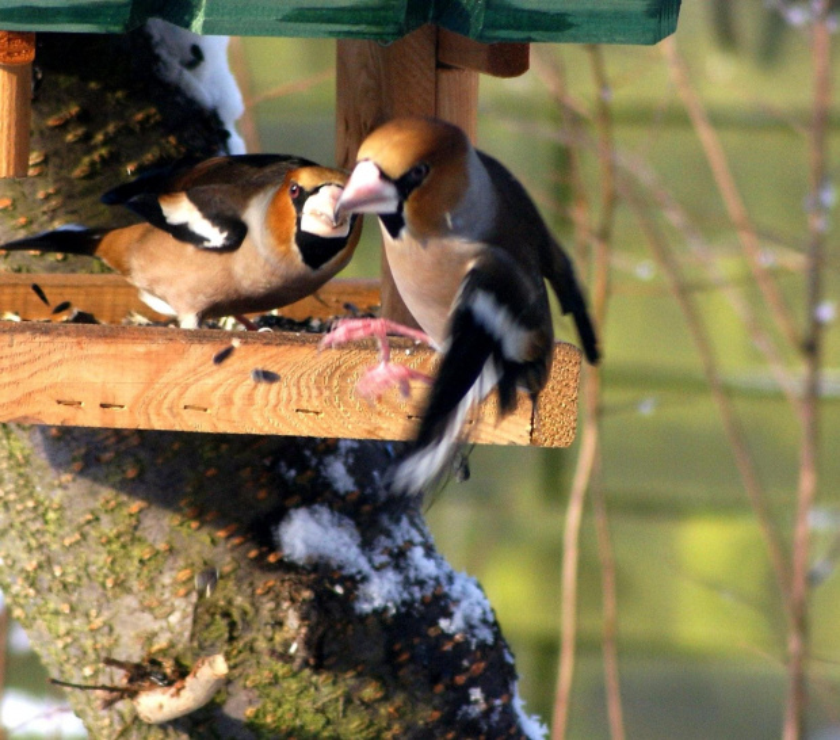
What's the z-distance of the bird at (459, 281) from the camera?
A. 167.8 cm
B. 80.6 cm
B. 80.6 cm

